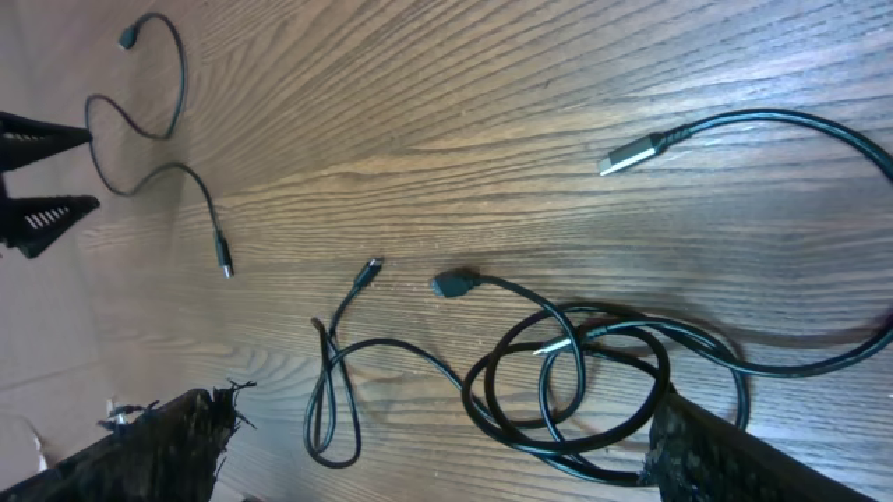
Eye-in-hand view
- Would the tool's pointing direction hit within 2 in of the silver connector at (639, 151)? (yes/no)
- No.
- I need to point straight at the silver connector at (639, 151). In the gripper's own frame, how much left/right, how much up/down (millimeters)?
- 93 mm right and 24 mm up.
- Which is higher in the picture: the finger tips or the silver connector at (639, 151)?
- The silver connector at (639, 151).
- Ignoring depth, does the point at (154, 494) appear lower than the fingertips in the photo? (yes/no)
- Yes.
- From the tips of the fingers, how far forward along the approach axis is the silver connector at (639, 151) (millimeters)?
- 144 mm.
